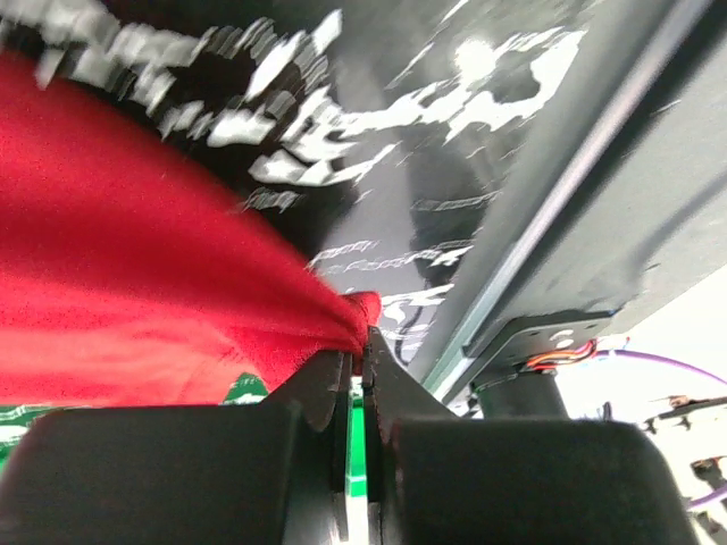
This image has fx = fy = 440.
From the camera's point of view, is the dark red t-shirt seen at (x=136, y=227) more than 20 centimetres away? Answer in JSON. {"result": false}
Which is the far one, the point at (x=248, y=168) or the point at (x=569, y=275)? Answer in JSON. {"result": "point at (x=569, y=275)"}
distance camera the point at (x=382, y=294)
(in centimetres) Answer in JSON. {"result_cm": 22.0}
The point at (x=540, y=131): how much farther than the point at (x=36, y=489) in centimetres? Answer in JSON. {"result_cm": 10.9}
